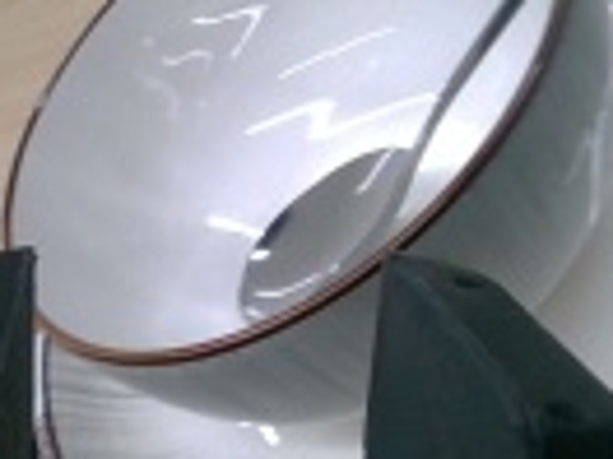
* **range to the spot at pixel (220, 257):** 0.223 meters.
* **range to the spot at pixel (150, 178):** 0.220 meters.
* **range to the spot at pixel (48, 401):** 0.222 meters.
